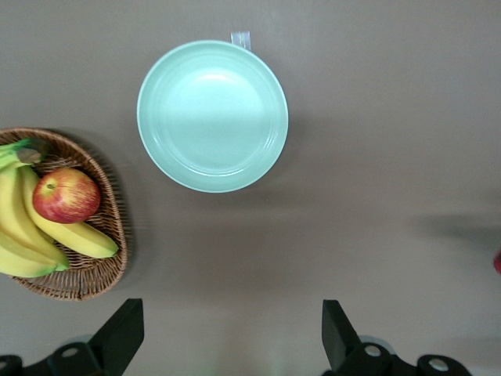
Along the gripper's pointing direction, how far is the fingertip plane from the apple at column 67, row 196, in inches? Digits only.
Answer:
8.9
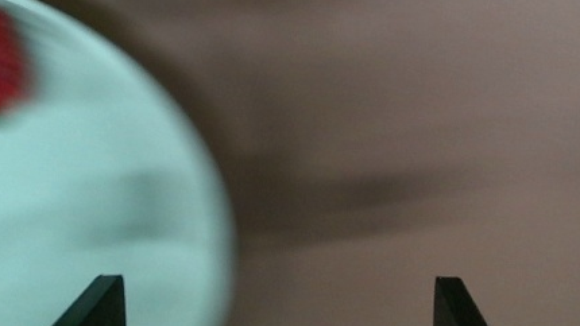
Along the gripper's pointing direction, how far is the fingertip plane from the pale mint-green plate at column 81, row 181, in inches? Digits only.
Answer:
1.2
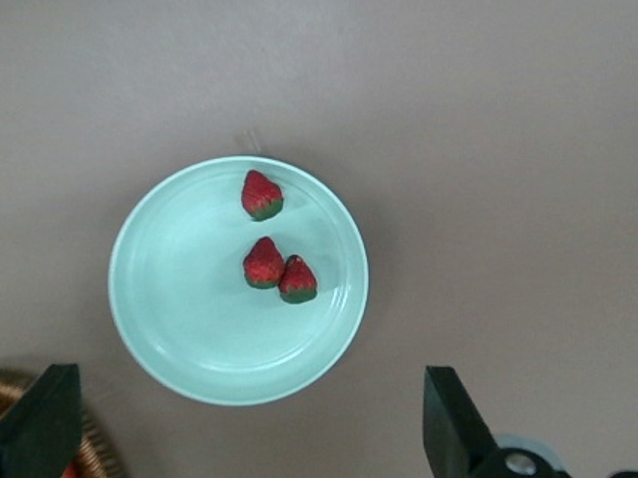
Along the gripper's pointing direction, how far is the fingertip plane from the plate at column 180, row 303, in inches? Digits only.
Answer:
11.6
